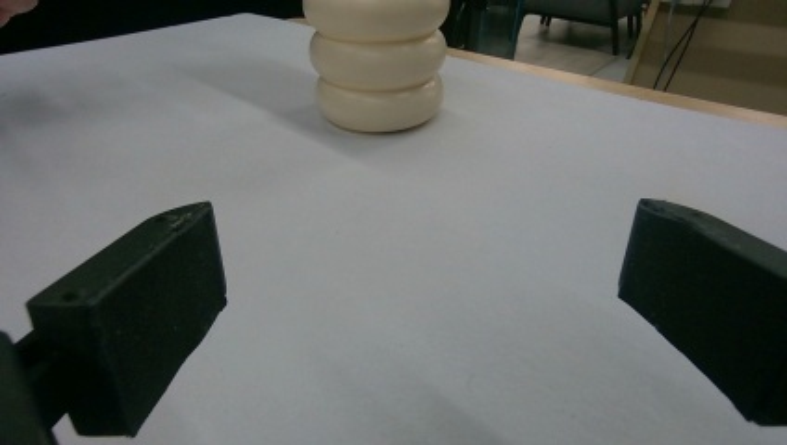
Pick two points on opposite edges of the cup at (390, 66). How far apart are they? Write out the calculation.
Physical size ≈ 9.3 cm
Edges: (314, 66), (438, 66)
Size in the image = 438 - 314 = 124 px
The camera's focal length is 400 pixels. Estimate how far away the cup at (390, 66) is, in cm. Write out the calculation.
Depth = focal length × physical size / size in the image = 400 × 9.3 / 124 = 30.0 cm
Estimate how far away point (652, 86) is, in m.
1.31
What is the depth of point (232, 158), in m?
0.28
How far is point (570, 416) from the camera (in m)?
0.14
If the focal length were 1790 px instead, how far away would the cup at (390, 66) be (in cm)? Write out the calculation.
Depth = focal length × physical size / size in the image = 1790 × 9.3 / 124 = 134.2 cm
